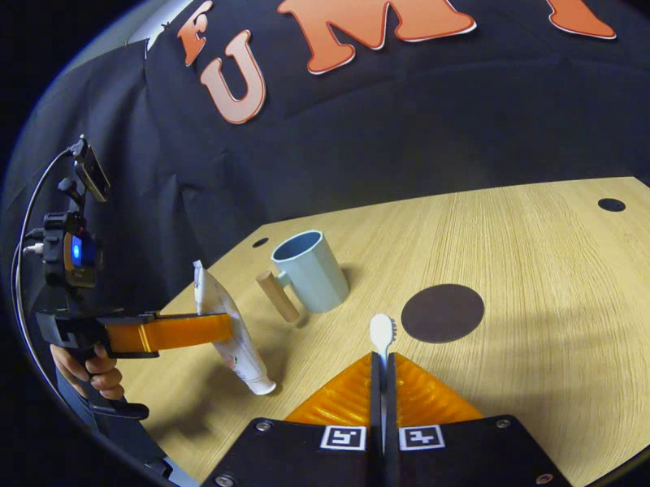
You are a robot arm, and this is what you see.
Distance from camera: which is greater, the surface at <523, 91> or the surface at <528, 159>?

surface at <528, 159>

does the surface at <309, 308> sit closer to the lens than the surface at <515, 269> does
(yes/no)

no

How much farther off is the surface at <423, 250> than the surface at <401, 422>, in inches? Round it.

11

